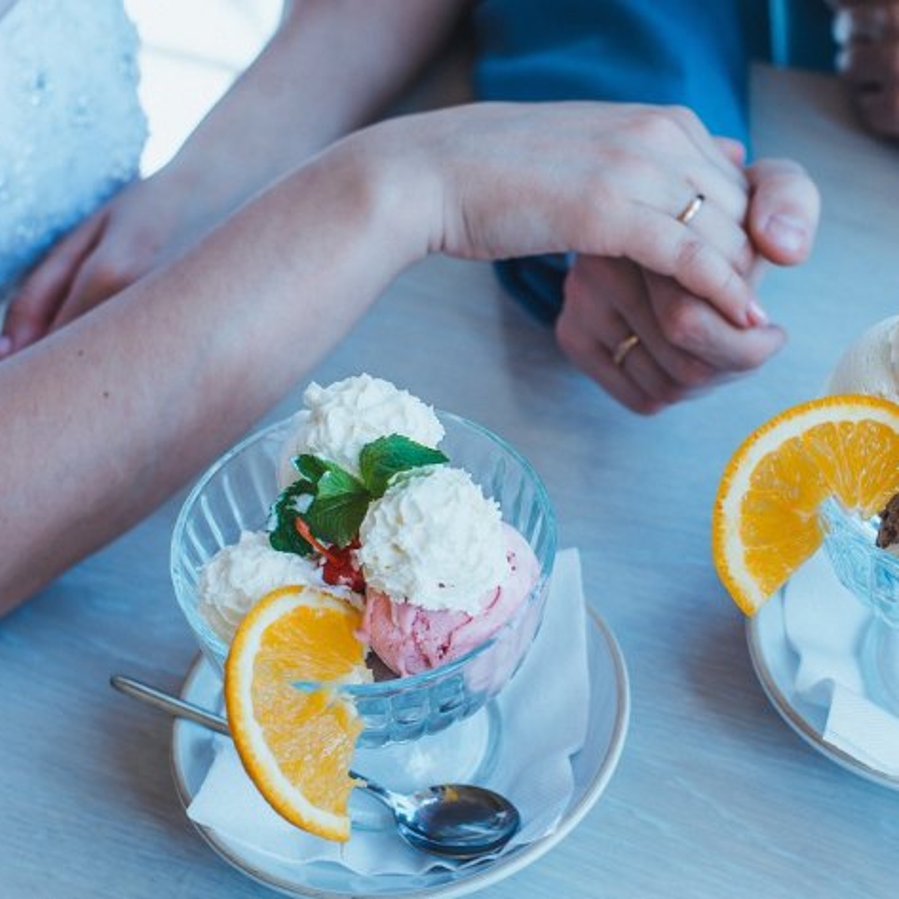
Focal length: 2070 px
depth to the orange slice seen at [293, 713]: 610mm
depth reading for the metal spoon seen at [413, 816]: 638mm
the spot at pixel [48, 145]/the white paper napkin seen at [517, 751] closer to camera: the white paper napkin seen at [517, 751]
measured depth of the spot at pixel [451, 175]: 765mm
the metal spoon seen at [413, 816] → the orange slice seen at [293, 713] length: 55mm
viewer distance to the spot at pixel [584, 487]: 758mm
